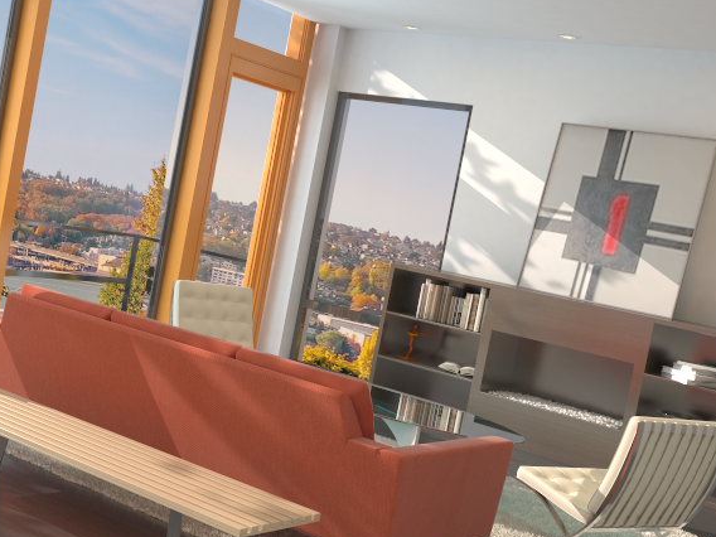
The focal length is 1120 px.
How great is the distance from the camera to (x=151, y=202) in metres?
9.13

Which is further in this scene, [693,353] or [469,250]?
[469,250]

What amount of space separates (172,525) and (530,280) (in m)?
5.27

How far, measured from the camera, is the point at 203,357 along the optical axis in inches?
185

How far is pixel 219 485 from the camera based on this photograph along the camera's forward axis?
4.32 m

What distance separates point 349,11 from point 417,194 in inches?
66.3

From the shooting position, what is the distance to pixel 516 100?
9.34 meters

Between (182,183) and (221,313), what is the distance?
6.25 ft

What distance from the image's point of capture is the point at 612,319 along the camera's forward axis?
810 centimetres

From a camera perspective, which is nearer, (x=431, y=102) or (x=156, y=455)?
(x=156, y=455)

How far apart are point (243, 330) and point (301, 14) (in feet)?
11.0

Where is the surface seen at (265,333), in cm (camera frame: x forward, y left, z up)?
(1040, 87, -61)

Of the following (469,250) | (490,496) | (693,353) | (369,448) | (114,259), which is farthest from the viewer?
(469,250)

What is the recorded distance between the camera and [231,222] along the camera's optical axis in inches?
390

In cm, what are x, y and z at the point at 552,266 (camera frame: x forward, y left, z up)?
(873, -148, 2)

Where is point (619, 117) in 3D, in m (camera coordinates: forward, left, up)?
(8.87, -2.01, 1.17)

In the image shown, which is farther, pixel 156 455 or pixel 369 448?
pixel 156 455

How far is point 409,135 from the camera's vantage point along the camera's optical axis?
9.94 metres

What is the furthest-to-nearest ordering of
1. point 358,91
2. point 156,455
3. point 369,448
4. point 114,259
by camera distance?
point 358,91 > point 114,259 > point 156,455 > point 369,448

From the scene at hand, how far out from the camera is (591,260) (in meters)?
8.59

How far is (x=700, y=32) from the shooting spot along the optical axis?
793 centimetres

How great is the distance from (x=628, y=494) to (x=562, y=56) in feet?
15.7

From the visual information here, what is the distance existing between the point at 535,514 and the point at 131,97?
4.59 m
